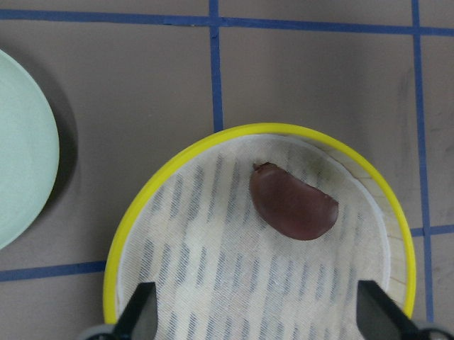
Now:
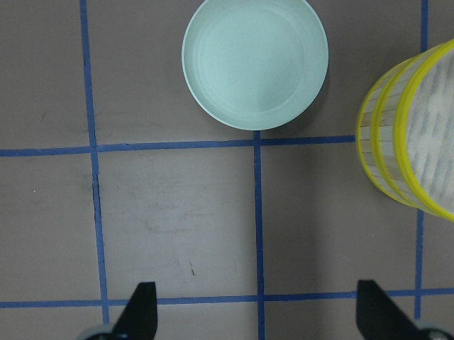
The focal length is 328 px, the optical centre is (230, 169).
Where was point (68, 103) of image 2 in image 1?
out of view
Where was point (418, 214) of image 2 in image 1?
out of view
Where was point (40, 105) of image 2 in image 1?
out of view
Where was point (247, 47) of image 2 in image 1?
out of view
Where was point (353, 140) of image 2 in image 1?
hidden
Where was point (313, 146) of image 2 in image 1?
[56, 281]
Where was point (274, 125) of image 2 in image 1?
out of view
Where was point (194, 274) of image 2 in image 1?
out of view
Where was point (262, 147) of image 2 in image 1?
out of view
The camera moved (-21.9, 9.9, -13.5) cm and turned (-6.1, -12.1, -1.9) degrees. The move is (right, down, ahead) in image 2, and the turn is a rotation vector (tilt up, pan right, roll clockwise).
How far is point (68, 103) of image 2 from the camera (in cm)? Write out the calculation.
In image 1: out of view, so can't triangulate
Depth by eye: about 47.6 cm
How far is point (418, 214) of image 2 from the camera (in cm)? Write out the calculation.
In image 1: out of view, so can't triangulate
Depth by eye: about 48.8 cm
